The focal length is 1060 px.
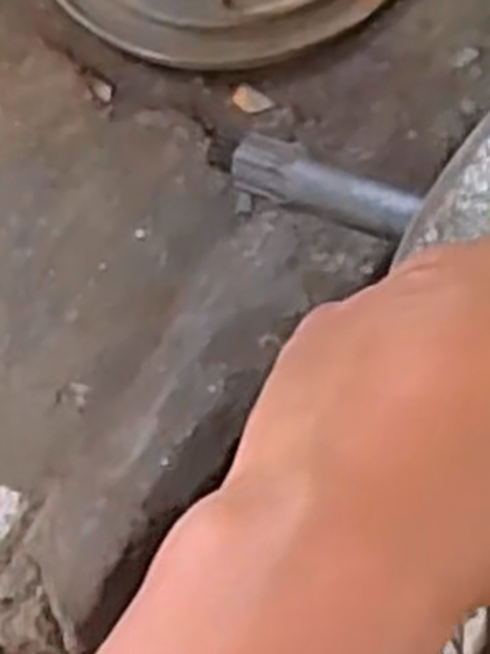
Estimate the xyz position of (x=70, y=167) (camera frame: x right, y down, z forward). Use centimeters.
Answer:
(-11.9, -10.6, 76.4)

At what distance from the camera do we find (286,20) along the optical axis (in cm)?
78.4

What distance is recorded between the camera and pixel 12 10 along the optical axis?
0.821 meters

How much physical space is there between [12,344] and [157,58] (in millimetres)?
235

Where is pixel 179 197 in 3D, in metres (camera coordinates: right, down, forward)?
(-0.044, -0.085, 0.746)

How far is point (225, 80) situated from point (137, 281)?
6.55 inches

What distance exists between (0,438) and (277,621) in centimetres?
53.6

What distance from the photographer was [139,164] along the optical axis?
0.762m

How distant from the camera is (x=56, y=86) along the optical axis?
2.598 feet

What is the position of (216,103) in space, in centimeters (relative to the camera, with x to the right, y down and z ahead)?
(-1.8, -15.3, 77.7)

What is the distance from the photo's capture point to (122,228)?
741mm

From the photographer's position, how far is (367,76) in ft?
2.518

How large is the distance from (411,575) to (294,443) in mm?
36

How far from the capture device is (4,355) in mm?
708

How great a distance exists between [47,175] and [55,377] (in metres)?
0.150

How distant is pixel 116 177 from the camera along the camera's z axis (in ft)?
2.485

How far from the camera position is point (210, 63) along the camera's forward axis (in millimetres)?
787
